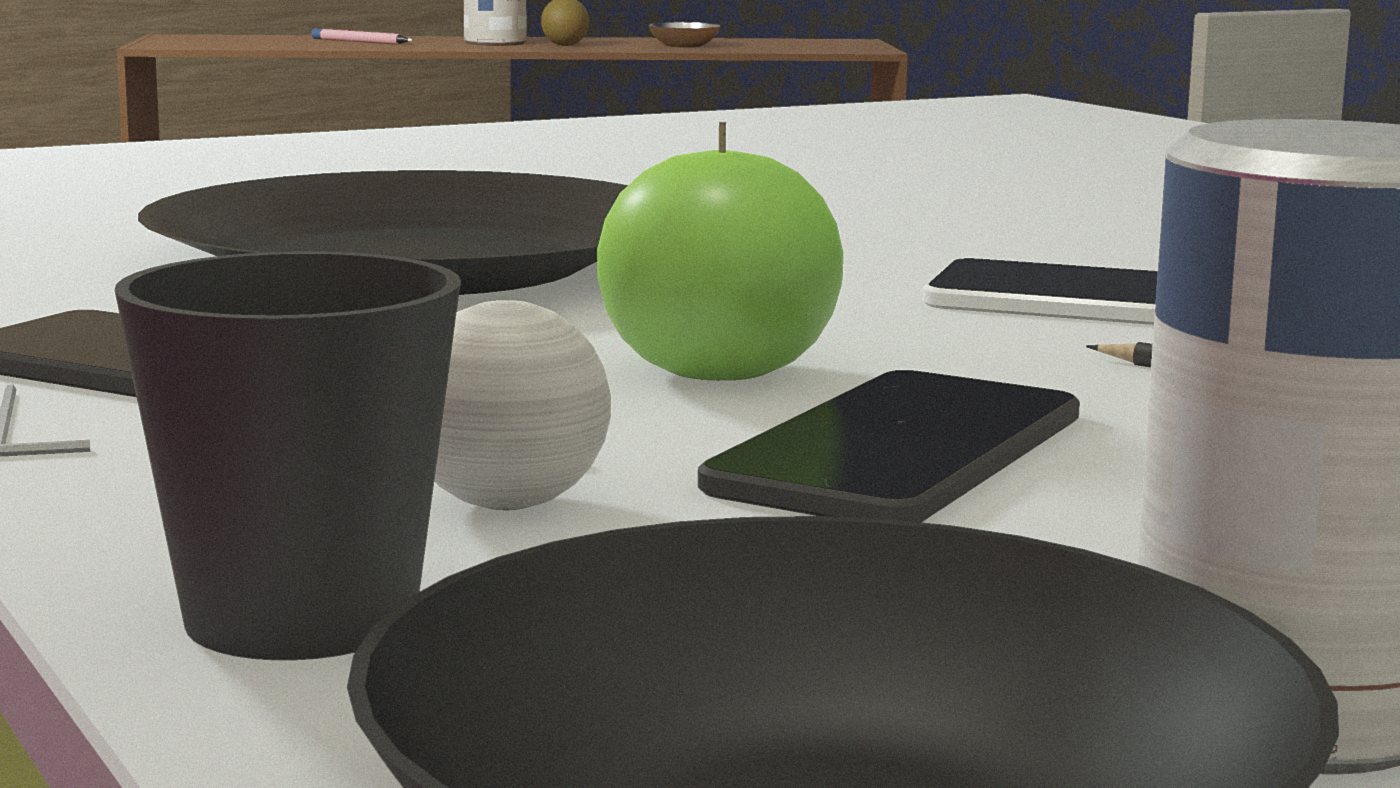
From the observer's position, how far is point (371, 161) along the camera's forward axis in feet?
4.010

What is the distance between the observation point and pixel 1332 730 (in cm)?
34.5

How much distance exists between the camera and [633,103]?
505.5 centimetres

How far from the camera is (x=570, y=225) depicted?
97.0 centimetres

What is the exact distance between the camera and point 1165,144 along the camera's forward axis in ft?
4.409

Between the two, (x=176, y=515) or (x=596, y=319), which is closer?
(x=176, y=515)

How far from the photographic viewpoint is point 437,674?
1.284 ft

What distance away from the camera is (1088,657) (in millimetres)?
420

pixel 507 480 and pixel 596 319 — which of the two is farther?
pixel 596 319

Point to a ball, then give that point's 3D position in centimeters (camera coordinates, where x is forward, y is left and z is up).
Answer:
(520, 407), at (54.8, 4.6, -0.3)

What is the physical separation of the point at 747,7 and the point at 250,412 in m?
4.425

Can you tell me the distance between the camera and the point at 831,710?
1.404ft

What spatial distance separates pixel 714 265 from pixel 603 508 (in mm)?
127

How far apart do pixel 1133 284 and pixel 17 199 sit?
567 millimetres

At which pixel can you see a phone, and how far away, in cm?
[890, 447], 61.5 cm

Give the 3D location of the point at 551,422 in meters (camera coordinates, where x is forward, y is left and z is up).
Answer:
(0.552, 0.039, -0.007)

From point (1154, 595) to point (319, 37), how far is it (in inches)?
88.75

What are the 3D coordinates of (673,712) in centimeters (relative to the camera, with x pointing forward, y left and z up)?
(42.2, 0.5, -6.3)

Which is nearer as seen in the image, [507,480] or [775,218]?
[507,480]
